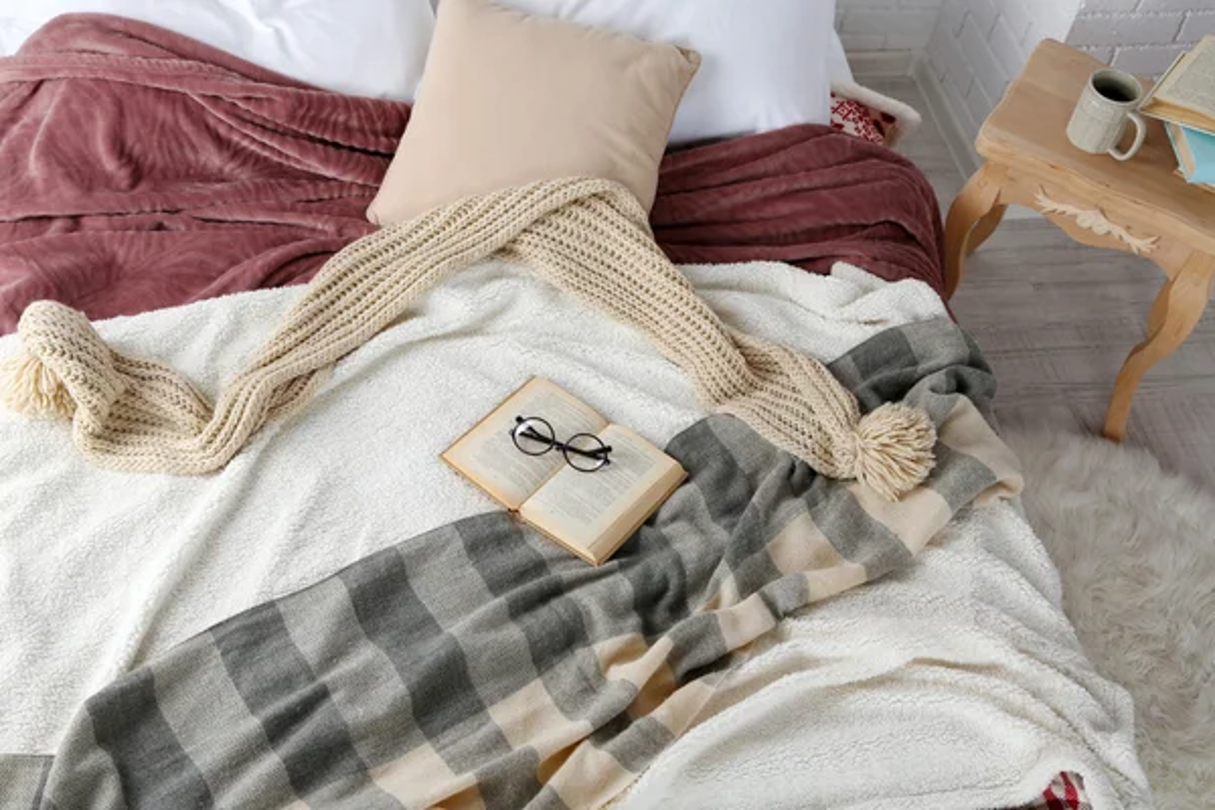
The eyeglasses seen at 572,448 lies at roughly 1.91 m from the camera.
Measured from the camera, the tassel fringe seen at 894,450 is 1.87 m away.
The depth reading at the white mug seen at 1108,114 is 2.13 m.
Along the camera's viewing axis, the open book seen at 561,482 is 1.88 m out.
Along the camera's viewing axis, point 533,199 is 2.06 m out.
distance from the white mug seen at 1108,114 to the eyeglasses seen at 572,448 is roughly 0.83 m
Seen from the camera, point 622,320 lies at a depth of 2.04 m.
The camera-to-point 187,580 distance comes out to 1.79 m.
